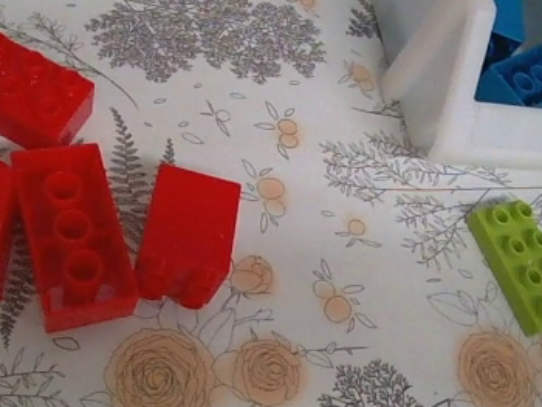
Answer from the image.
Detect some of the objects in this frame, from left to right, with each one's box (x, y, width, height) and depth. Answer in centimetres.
red toy brick: [12, 144, 126, 189], 21.1 cm
red toy brick: [136, 164, 106, 146], 21.3 cm

